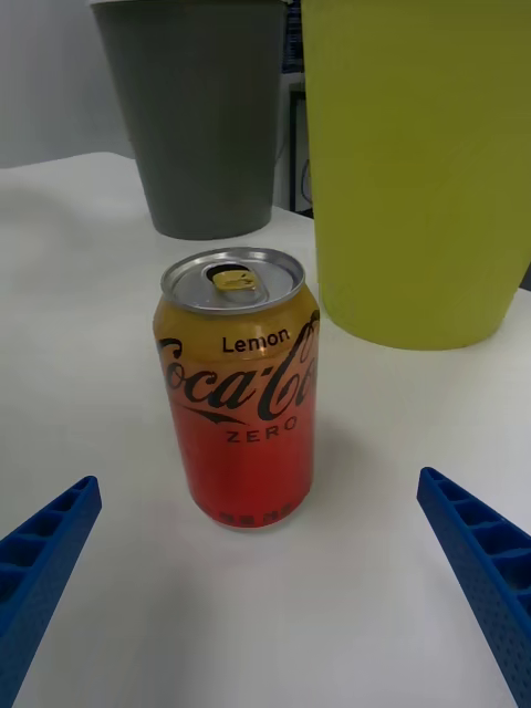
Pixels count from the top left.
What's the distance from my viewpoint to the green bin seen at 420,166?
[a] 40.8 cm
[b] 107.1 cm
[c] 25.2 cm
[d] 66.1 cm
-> [c]
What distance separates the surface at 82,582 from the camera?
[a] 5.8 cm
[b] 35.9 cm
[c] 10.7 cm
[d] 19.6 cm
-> [d]
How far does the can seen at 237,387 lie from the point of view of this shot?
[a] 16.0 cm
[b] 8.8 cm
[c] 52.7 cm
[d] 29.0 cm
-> [a]
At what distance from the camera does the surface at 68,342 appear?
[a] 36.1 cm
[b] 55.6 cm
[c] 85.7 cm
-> [a]
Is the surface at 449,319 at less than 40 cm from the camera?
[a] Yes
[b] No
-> [a]
